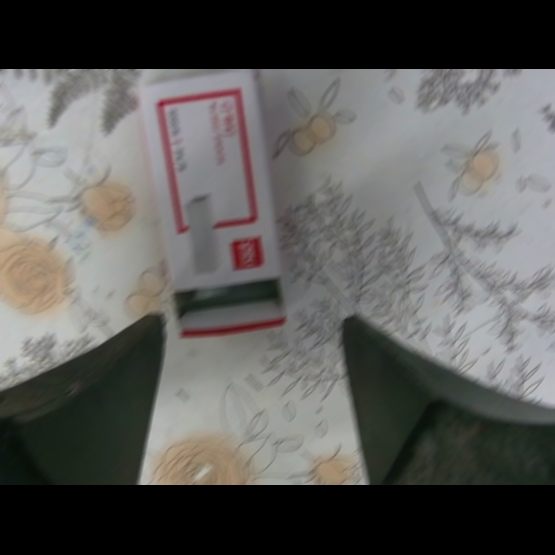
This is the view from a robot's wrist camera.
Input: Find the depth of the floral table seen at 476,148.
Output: 6.2 inches.
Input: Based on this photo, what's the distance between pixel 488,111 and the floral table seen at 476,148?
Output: 0.5 inches.
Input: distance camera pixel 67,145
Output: 5.7 inches.
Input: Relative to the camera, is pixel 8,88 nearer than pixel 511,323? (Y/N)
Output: Y.
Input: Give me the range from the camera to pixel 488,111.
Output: 6.1 inches.
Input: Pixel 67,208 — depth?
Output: 5.9 inches.
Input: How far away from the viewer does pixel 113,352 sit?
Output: 4.1 inches.
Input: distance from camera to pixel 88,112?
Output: 5.7 inches.
